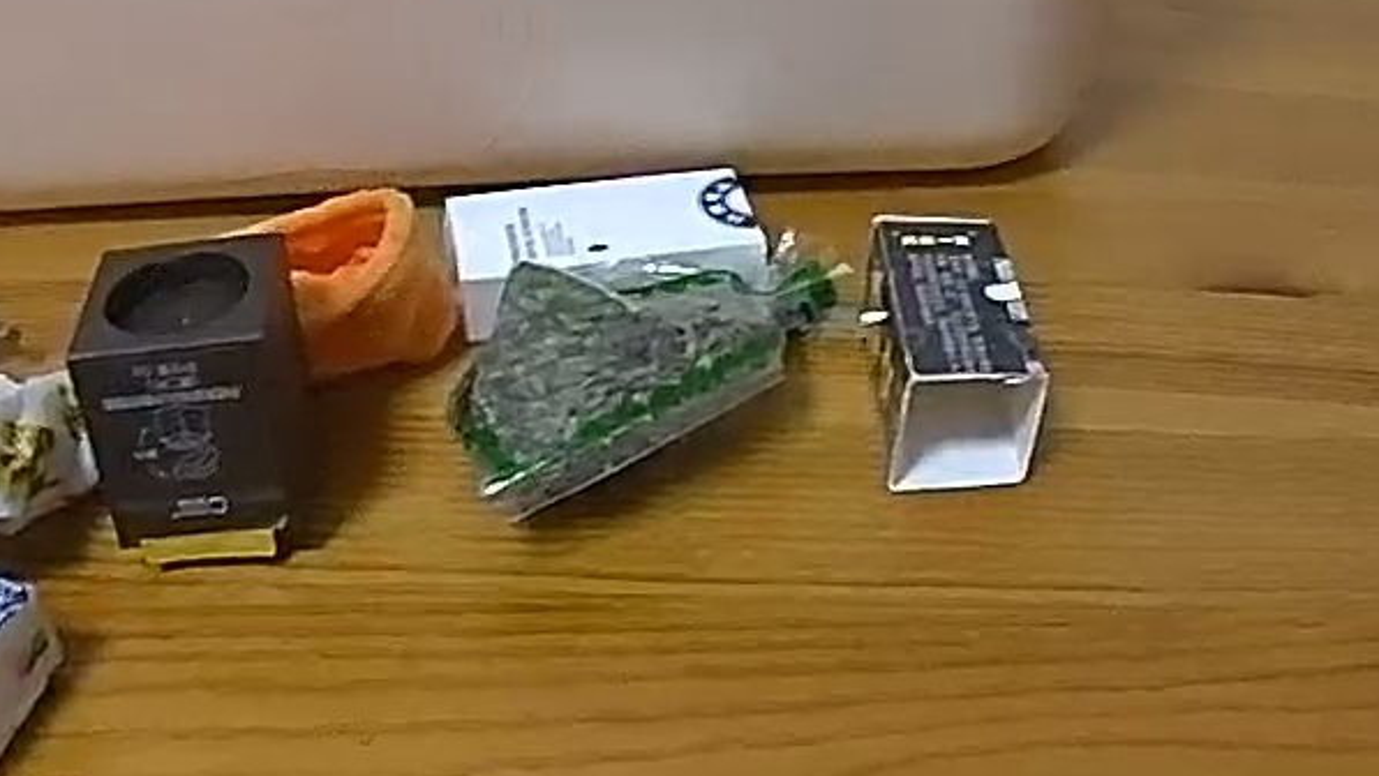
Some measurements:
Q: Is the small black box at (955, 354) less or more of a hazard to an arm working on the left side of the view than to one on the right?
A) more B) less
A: B
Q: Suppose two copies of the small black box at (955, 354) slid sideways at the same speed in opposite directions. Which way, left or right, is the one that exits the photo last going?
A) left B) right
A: A
